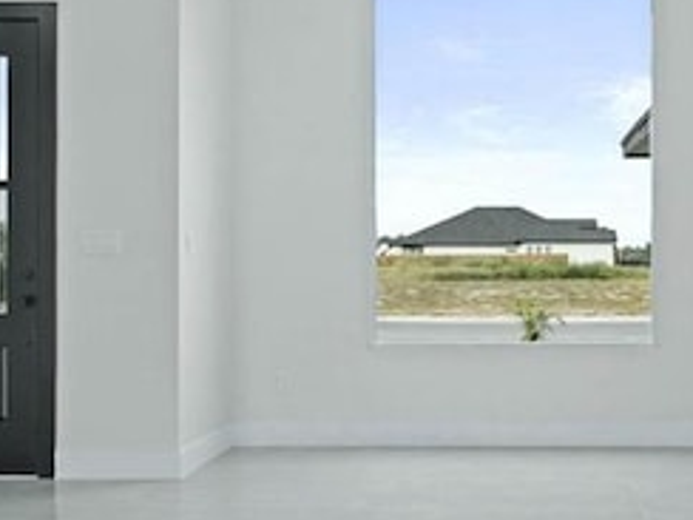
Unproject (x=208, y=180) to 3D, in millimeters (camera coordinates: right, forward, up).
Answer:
(-731, 7032, 433)

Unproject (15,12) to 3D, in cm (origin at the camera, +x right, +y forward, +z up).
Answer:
(-163, 661, 124)

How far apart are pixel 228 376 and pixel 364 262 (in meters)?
1.02

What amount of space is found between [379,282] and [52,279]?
194 cm

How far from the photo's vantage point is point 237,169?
7.50 m

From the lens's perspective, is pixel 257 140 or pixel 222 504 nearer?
pixel 222 504

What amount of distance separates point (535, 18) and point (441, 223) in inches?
54.7

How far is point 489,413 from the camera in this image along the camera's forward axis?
734 cm

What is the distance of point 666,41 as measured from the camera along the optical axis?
281 inches

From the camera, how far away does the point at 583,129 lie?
7720 mm

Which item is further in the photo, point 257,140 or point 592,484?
point 257,140

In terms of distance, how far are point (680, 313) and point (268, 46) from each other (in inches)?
112

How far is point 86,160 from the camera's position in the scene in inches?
258

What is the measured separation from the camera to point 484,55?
7.78 metres

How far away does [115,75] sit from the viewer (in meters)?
6.54

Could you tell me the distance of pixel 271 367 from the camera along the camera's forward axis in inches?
295

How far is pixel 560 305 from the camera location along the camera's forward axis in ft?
25.0

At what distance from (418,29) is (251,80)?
107 centimetres

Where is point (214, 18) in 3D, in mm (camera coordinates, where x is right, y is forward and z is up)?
(-711, 7121, 1330)

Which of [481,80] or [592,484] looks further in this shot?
[481,80]

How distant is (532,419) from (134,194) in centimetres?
259
